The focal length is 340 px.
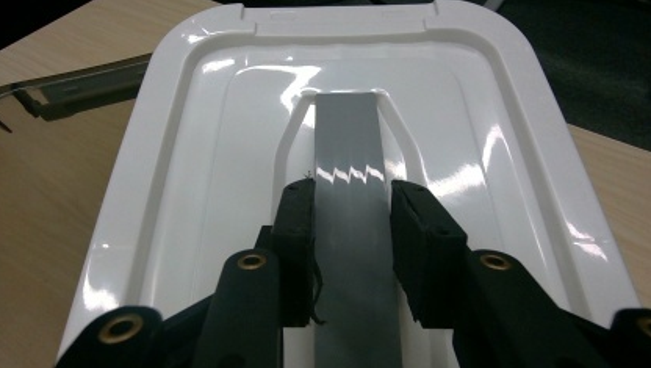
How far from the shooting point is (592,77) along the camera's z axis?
136.1 cm

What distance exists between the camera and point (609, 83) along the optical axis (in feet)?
4.402

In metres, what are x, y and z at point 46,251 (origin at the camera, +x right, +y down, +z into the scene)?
(-0.244, 0.059, 0.294)

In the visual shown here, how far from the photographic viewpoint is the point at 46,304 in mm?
269

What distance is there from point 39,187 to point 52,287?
11.3 centimetres

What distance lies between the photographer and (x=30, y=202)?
32.0 cm

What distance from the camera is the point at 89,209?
31.7 centimetres

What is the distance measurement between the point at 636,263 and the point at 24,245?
0.530 meters

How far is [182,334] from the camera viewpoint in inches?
2.45

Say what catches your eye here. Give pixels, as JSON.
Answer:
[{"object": "grey strip handle", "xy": [351, 191]}]

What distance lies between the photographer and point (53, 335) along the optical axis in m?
0.256

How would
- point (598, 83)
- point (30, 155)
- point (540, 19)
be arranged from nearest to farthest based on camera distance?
1. point (30, 155)
2. point (598, 83)
3. point (540, 19)

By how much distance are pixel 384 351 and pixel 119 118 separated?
401 mm

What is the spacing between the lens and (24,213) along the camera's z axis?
0.314 m

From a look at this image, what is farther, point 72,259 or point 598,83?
point 598,83

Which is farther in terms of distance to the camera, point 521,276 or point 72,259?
point 72,259

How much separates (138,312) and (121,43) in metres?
0.517

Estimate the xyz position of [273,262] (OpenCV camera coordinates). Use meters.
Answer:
(-0.011, 0.016, 0.071)
